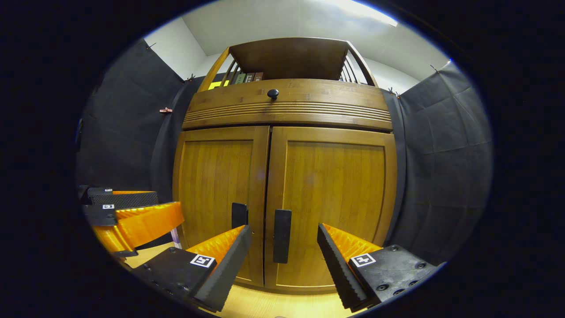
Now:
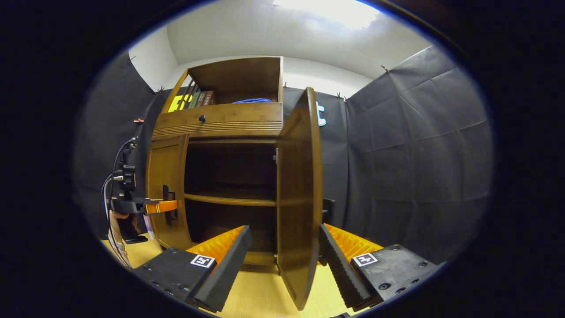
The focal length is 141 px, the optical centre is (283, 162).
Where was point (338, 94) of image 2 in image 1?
[390, 89]
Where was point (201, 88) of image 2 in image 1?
[245, 70]
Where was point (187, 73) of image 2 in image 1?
[227, 52]
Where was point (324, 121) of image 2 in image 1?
hidden
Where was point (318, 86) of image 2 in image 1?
hidden
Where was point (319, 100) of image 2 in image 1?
hidden
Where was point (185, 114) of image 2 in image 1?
[239, 90]
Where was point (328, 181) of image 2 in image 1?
hidden
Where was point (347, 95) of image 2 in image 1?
[398, 91]
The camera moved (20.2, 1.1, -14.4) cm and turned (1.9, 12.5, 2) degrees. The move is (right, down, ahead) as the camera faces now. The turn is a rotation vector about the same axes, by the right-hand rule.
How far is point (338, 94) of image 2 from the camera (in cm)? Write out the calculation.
Match in image 1: (390, 89)
Lens distortion: too large to triangulate
Depth by eye ≈ 128.6 cm
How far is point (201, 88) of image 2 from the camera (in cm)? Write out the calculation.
Match in image 1: (245, 70)
Lens distortion: too large to triangulate
Depth by eye ≈ 77.8 cm
